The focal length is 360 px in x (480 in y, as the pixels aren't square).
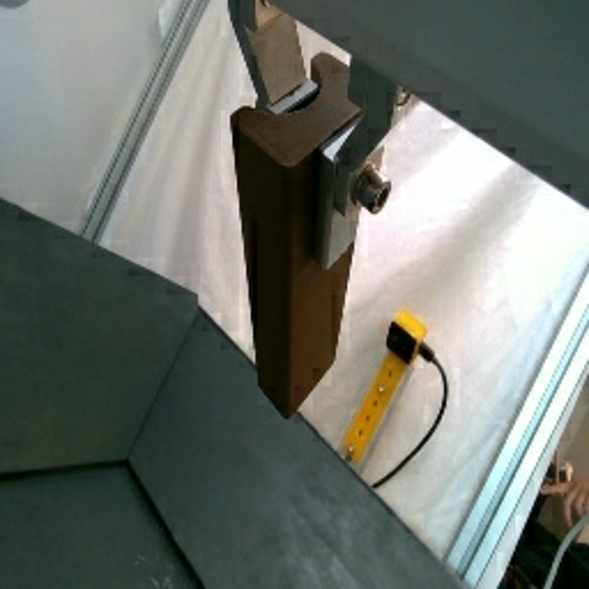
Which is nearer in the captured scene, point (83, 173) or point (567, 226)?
point (567, 226)

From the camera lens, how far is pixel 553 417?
0.46 meters

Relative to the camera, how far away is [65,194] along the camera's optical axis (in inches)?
34.83

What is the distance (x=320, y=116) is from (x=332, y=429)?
0.48 metres

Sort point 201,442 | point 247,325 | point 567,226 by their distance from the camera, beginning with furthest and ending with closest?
point 247,325 → point 567,226 → point 201,442

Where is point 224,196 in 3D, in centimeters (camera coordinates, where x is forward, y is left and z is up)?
(76.5, 13.5, 16.0)

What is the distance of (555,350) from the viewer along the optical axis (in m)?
0.47

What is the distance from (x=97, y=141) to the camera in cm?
90.9

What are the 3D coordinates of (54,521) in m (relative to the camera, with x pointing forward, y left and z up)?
(0.343, 0.225, -0.162)

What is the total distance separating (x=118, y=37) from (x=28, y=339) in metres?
0.73

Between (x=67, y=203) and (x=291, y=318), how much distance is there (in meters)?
0.93

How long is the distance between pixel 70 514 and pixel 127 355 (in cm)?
16.2

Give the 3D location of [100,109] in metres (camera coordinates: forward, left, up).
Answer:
(0.890, 0.468, 0.352)

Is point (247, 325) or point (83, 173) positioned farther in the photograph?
point (83, 173)

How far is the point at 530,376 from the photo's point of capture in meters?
0.49

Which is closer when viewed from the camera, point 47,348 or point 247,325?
point 47,348

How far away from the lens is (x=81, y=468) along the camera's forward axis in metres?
0.41

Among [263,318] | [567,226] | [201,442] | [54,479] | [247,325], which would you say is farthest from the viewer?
[247,325]

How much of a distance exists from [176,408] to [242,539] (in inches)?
6.66

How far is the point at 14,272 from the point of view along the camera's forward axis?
0.37 metres

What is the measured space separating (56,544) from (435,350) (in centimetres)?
50.2

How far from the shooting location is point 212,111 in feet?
2.74

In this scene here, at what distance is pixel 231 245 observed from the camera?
0.73 meters
